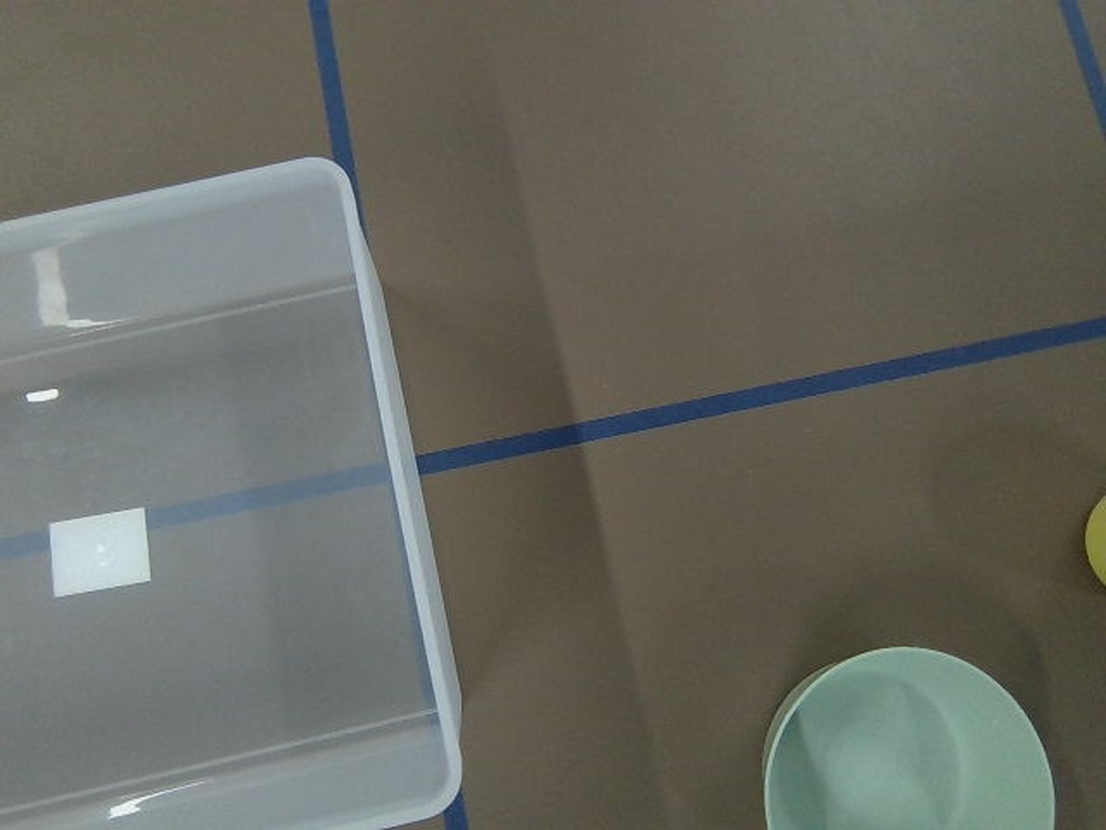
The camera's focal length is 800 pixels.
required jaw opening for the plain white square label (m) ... 0.045
